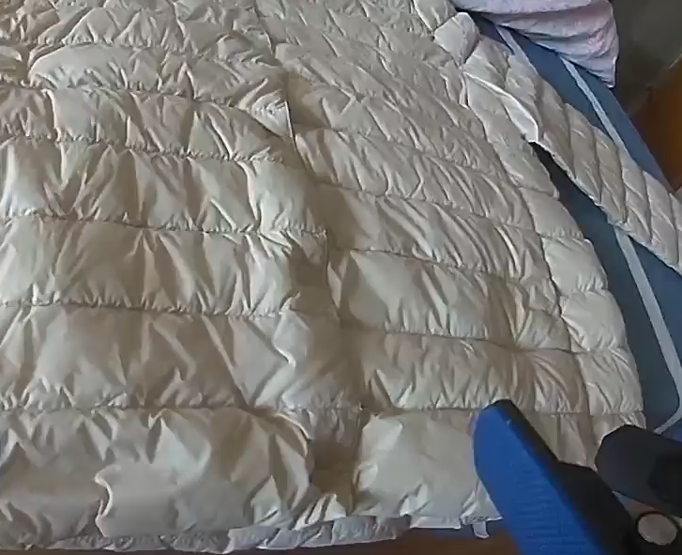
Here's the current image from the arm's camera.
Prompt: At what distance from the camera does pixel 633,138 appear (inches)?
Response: It's 28.2 inches away.

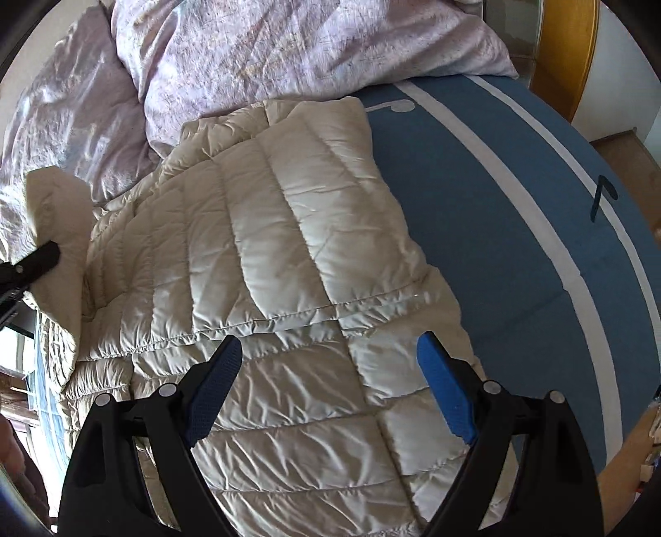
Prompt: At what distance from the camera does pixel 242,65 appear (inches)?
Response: It's 8.2 inches away.

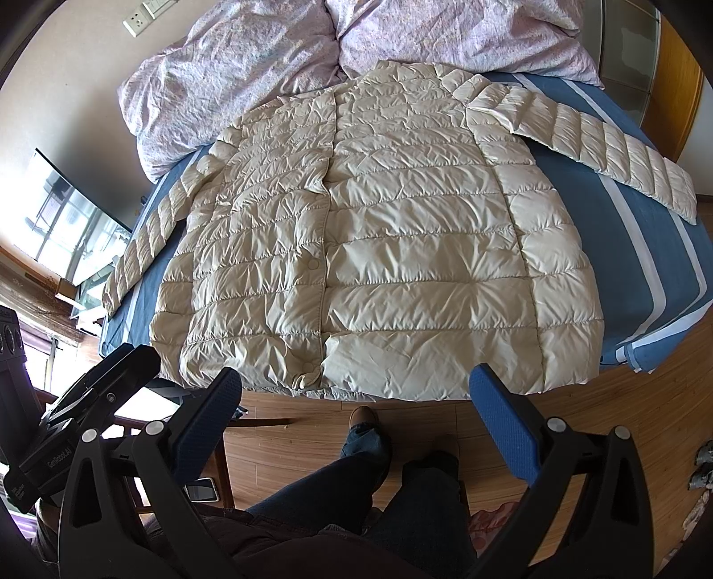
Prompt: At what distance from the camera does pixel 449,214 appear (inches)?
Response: It's 9.3 inches away.

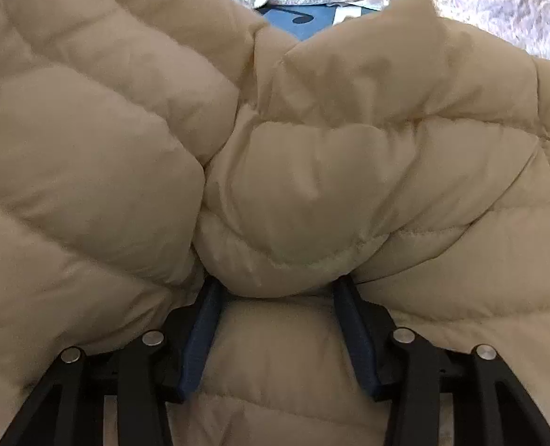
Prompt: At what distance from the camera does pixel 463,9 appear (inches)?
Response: It's 7.0 inches away.

